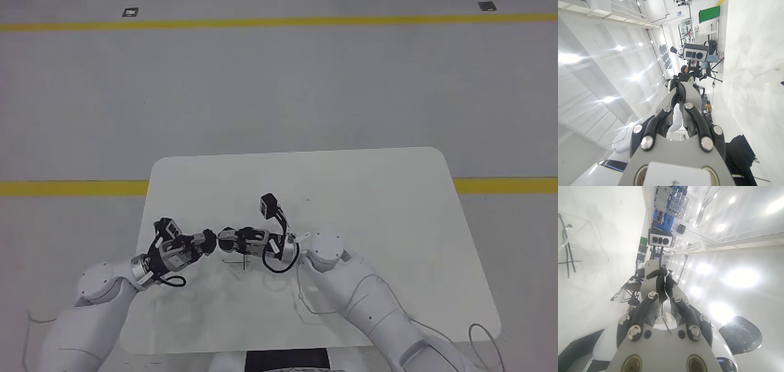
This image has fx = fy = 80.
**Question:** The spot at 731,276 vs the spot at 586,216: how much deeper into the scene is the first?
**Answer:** approx. 3.69 meters

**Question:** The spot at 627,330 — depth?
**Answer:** approx. 0.07 meters

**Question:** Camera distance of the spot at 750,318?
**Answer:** approx. 3.11 meters

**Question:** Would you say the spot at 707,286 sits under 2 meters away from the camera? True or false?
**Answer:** false

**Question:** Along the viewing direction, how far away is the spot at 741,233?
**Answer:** approx. 3.61 meters

